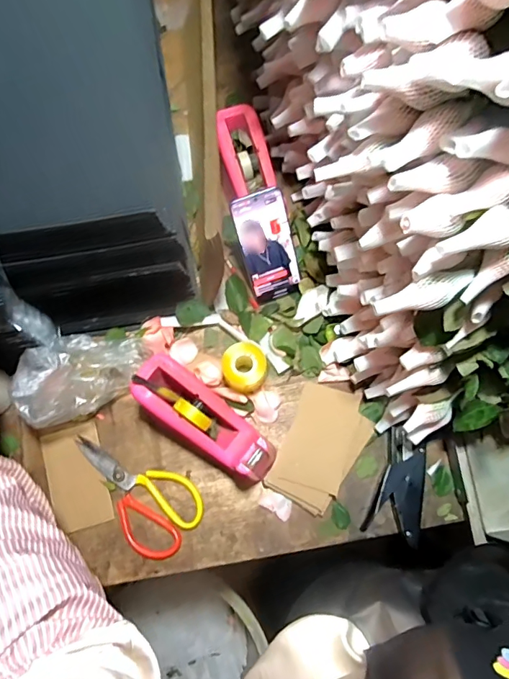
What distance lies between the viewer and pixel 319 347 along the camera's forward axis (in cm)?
66.0

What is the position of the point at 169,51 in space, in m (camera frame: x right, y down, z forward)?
(-0.153, -0.512, 0.839)

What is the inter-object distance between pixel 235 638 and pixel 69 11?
1.365 meters

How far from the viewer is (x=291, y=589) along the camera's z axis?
0.936 meters

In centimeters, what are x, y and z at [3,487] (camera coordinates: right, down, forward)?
(-23.9, 14.2, 41.6)

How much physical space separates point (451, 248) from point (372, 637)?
0.362m

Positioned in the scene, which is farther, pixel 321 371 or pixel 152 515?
pixel 321 371

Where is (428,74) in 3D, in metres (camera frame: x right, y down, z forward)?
(0.117, -0.178, 0.320)

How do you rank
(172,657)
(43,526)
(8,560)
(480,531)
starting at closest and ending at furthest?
(8,560), (43,526), (480,531), (172,657)

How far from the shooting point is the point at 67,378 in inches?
22.33

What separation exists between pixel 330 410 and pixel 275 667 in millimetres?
341

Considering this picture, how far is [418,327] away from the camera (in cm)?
46.7

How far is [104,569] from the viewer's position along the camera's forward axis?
0.576m

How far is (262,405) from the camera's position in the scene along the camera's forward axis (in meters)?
0.638

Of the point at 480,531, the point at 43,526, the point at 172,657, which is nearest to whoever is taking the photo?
the point at 43,526

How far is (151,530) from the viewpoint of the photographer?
1.923ft

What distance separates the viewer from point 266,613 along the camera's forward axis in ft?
3.058

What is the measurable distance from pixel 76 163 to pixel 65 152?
0.018 metres

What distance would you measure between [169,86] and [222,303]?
420 mm

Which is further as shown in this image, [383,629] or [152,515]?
[152,515]

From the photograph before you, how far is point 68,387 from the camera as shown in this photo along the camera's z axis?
56.6 cm

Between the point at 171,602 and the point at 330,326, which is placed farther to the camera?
the point at 171,602

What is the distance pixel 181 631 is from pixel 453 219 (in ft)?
4.072
